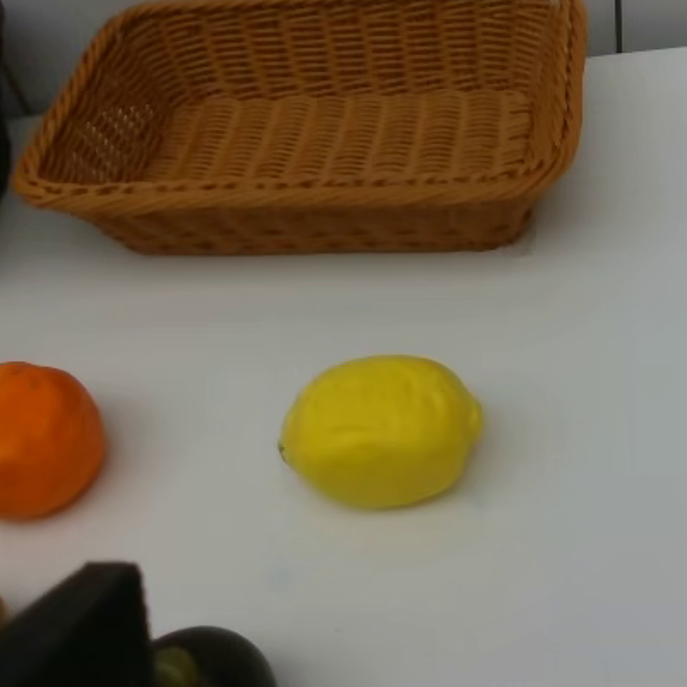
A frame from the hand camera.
[request] If every pixel's x is replaced by image width minus x, does the orange at pixel <19, 430> then sit to the right or left of the lemon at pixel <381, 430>?
A. left
B. right
[reply] B. right
[request] After rotating the image a quarter turn to the left, would the orange at pixel <19, 430> sit above or below the lemon?
A. above
B. below
[reply] B. below
